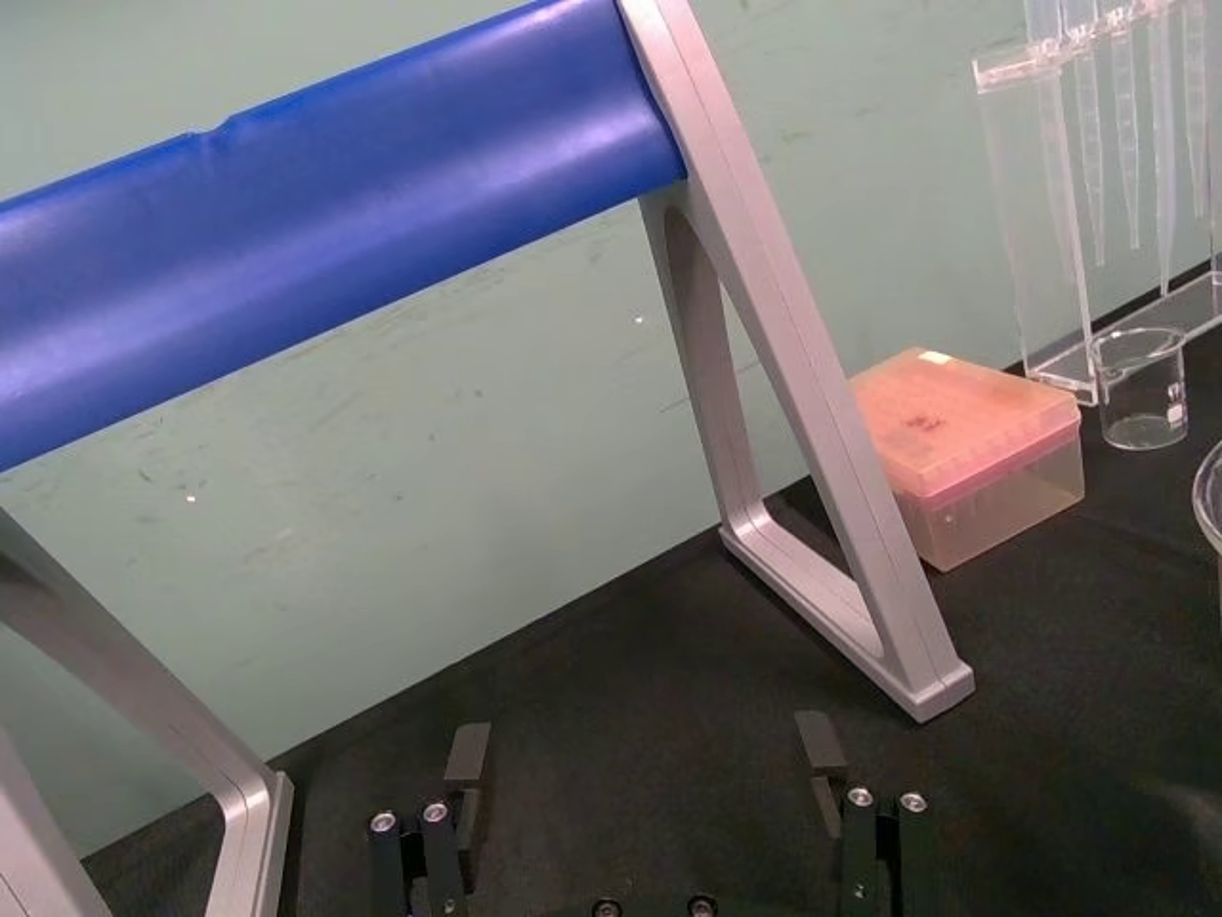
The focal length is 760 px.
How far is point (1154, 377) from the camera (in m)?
0.315
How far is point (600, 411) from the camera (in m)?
0.678
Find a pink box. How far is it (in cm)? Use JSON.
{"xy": [965, 449], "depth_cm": 29.3}
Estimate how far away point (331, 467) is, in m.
0.629
